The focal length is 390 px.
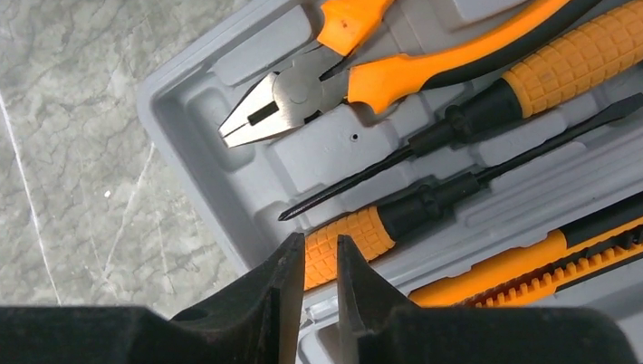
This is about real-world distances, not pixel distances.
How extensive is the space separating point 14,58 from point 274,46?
139mm

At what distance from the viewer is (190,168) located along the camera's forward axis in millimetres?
172

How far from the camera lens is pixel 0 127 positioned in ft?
0.692

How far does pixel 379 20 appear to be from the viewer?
145 millimetres

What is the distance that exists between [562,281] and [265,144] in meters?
0.137

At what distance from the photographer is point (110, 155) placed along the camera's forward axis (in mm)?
203

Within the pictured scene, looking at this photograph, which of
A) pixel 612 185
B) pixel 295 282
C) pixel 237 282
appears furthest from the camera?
pixel 612 185

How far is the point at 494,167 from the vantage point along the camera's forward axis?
151mm

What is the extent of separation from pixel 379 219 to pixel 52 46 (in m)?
0.177

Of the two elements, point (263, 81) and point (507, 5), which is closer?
point (507, 5)

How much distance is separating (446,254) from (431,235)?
0.010m

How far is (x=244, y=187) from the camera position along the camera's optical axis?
185 mm

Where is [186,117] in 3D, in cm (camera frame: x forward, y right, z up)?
(17.9, -6.1, 2.9)

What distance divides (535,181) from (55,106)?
226mm

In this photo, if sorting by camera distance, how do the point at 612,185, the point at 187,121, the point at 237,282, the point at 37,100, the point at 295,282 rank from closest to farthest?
the point at 237,282
the point at 295,282
the point at 612,185
the point at 187,121
the point at 37,100

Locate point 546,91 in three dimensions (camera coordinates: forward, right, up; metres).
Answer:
(0.137, 0.080, 0.032)

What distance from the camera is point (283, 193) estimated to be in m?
0.177

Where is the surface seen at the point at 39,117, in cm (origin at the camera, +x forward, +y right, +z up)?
(20.5, -14.5, 3.3)

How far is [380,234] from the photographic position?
0.523 ft

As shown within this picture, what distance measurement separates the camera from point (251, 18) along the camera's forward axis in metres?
0.154

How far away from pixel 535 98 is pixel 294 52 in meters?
0.093
